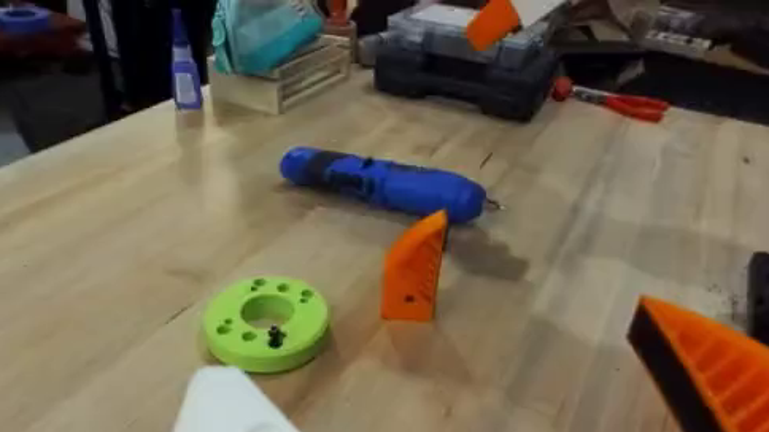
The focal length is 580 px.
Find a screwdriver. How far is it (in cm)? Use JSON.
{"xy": [413, 189], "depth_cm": 54.3}
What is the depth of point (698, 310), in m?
0.473
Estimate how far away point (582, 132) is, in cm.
75.9
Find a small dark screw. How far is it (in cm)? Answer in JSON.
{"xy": [275, 334], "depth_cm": 38.8}
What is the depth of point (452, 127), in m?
0.751
